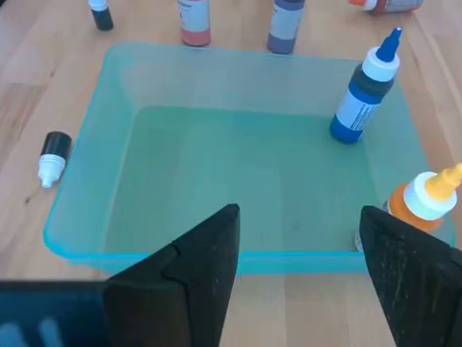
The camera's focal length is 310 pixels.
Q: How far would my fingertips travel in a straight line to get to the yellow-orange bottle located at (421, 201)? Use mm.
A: 116 millimetres
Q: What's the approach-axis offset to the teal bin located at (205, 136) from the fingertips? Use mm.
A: 203 millimetres
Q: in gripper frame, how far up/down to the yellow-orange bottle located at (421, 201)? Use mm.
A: down 29 millimetres
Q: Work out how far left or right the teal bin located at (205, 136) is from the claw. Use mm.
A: left 75 millimetres
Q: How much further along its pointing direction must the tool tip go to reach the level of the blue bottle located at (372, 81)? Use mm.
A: 177 millimetres
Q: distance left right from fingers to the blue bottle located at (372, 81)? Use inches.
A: right 2.9 inches
